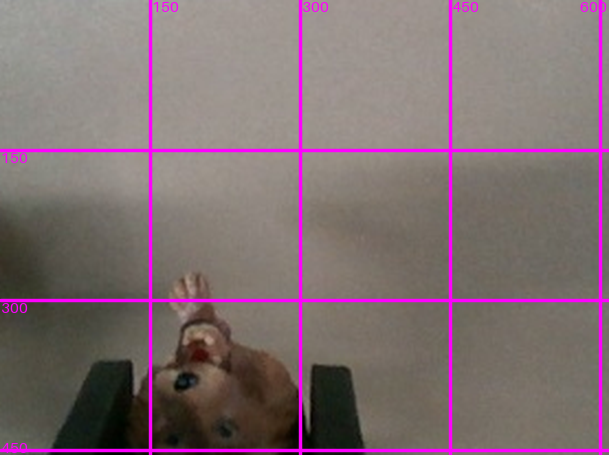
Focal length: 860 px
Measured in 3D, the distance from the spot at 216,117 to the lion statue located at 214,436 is 125mm.
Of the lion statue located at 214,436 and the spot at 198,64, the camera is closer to the lion statue located at 214,436.
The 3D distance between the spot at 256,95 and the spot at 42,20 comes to 65mm.
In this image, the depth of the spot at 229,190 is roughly 252mm.
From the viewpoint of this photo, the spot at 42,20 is 237mm away.
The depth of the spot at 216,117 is 243mm.
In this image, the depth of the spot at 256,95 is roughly 240mm.
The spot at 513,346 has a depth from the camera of 263mm.
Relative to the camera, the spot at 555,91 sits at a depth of 232mm.
